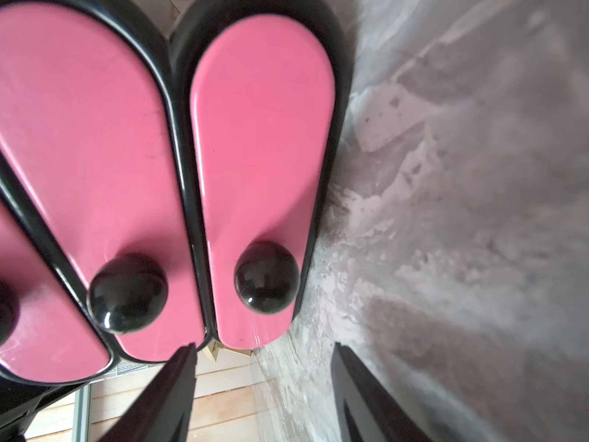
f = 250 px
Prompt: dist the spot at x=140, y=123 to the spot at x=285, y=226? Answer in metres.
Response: 0.069m

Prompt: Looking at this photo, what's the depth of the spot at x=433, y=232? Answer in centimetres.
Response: 7.1cm

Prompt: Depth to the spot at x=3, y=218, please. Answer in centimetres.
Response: 7.2cm

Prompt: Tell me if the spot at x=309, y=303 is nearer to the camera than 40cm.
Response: yes

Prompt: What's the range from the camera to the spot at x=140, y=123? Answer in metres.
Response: 0.071m

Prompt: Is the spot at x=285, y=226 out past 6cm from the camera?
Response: yes

